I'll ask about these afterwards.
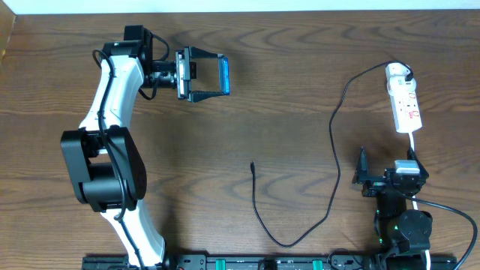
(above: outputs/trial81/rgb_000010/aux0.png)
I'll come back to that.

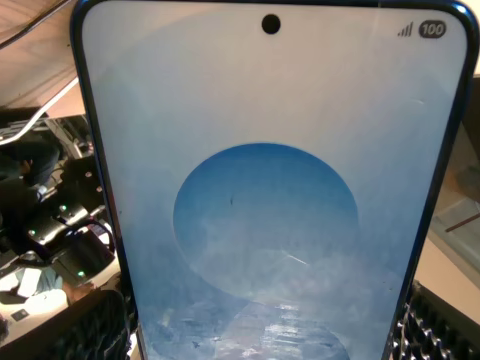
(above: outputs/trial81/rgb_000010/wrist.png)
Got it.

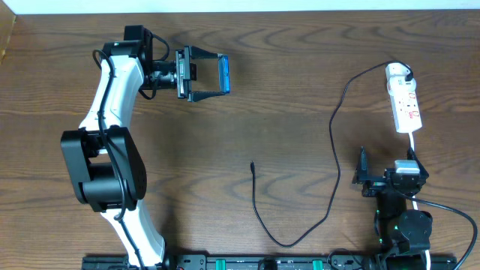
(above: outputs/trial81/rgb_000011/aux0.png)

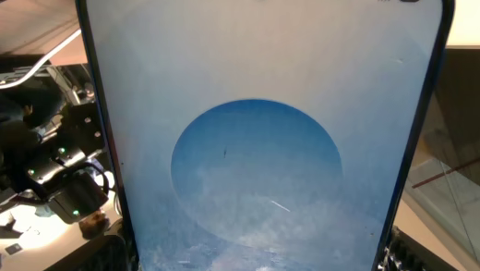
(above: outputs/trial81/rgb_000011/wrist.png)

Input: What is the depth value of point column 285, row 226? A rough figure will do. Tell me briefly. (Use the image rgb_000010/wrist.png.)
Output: 8 cm or so.
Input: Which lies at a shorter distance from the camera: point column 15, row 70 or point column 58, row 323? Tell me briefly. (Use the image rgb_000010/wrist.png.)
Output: Point column 58, row 323 is the nearer one.
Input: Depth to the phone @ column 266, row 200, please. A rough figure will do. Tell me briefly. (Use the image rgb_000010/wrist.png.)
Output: The depth is 8 cm.
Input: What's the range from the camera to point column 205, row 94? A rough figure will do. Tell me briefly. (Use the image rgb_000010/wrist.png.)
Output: Roughly 7 cm.
